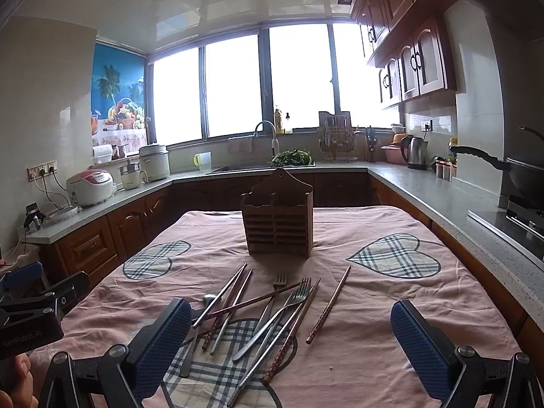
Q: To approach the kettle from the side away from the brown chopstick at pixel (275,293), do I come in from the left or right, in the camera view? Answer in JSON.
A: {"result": "right"}
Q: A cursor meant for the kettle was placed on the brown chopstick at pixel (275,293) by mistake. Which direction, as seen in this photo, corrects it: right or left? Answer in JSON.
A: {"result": "right"}
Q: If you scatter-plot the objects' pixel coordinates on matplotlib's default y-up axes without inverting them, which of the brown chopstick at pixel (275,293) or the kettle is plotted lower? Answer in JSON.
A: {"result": "the kettle"}
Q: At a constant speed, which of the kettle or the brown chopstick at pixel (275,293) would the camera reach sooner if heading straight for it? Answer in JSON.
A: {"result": "the brown chopstick"}
